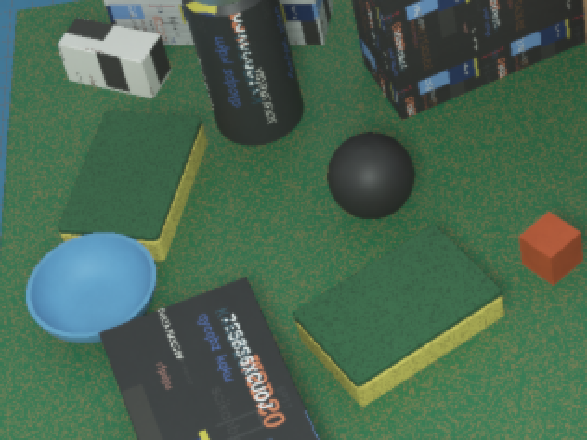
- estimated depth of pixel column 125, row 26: 1.42 m
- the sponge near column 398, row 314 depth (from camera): 1.19 m
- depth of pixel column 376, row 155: 1.24 m
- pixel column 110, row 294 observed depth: 1.27 m
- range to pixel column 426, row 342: 1.18 m
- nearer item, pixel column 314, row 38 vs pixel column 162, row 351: pixel column 162, row 351
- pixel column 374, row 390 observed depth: 1.18 m
